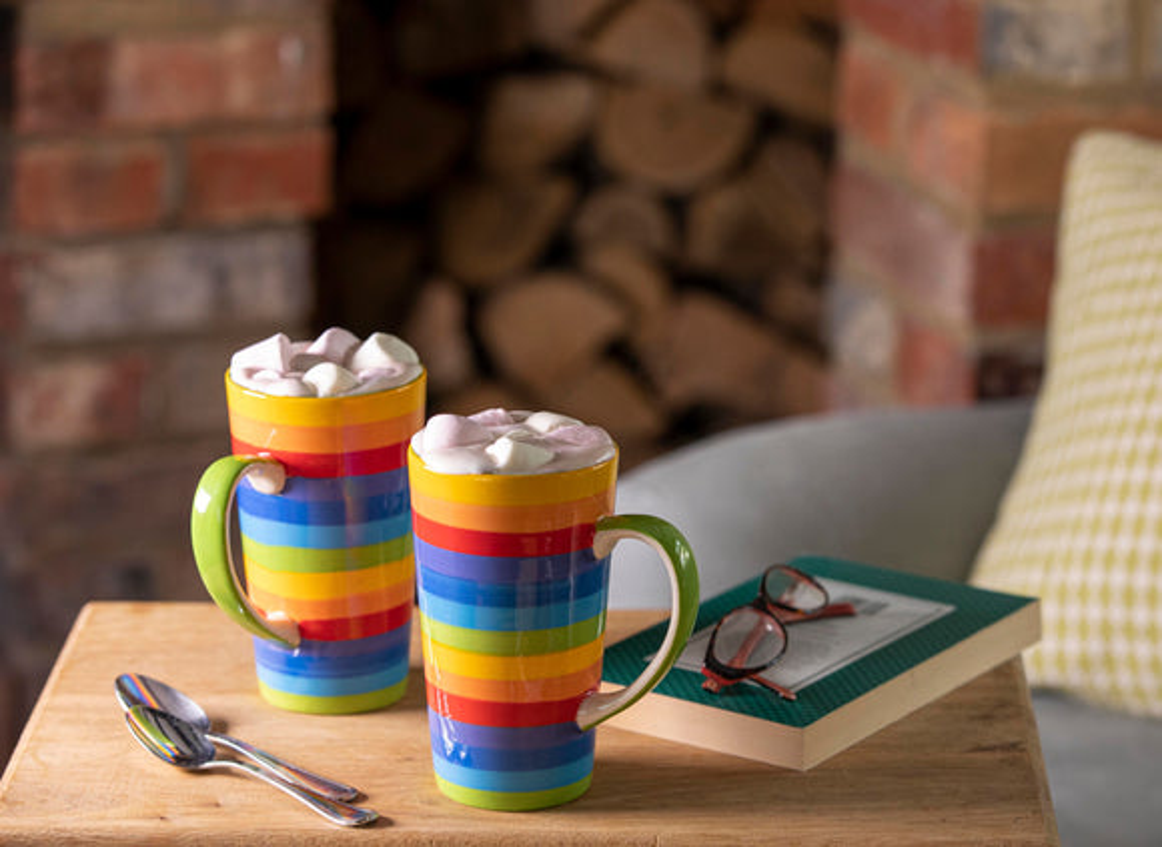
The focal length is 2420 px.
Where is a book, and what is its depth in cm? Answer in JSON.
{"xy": [828, 665], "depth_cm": 106.8}
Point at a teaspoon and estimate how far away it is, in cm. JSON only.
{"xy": [205, 757], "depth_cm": 102.0}
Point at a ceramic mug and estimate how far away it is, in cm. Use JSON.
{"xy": [525, 627], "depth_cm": 96.3}
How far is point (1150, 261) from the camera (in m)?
1.460
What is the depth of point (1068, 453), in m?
1.465
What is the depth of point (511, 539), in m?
0.950
